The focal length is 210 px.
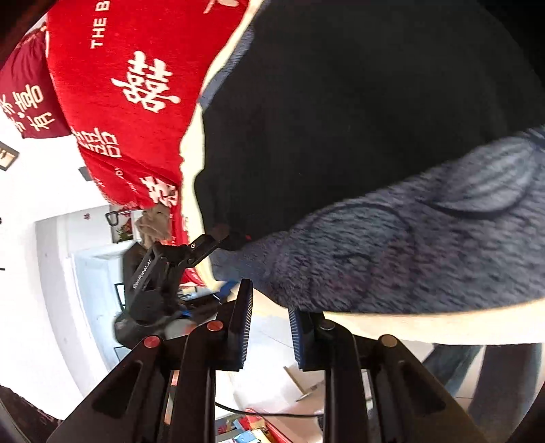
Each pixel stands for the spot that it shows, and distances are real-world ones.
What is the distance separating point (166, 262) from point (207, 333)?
104mm

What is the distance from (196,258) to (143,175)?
0.985 meters

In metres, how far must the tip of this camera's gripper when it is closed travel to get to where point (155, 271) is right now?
0.099

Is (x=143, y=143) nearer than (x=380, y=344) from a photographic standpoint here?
No

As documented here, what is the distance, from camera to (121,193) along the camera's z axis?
1.126m

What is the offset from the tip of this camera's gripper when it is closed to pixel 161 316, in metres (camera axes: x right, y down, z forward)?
(-0.113, 0.052, 0.060)

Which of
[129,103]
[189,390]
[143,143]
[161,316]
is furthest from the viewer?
[143,143]

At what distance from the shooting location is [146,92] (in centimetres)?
41.1

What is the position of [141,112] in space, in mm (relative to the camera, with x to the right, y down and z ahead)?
(-396, -376, 490)

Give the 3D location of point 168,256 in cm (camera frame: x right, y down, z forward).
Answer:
(-8.2, 2.0, 16.0)

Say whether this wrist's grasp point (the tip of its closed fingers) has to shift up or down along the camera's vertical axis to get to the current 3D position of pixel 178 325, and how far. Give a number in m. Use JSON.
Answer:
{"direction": "down", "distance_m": 0.070}

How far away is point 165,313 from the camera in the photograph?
0.192 metres

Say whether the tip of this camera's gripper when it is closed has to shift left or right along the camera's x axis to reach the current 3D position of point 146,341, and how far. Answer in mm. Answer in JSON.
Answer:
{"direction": "left", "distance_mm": 49}

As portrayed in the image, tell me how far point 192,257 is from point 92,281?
3.765m

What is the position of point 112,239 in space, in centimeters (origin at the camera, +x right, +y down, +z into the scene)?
(-240.8, 10.9, 262.1)

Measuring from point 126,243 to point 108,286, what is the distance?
89.5cm

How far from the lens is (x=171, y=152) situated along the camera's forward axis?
0.733m

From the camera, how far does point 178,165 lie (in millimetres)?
838

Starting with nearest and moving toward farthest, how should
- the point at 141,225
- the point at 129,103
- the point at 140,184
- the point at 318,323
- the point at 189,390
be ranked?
the point at 189,390
the point at 318,323
the point at 129,103
the point at 140,184
the point at 141,225

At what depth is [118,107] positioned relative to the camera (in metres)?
0.446

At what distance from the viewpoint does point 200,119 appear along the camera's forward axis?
1.283ft

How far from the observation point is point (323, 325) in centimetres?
8.0

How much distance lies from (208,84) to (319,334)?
44.7 centimetres

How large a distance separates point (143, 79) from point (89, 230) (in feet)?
10.374

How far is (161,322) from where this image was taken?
0.636 ft

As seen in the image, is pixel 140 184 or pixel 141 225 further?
pixel 141 225
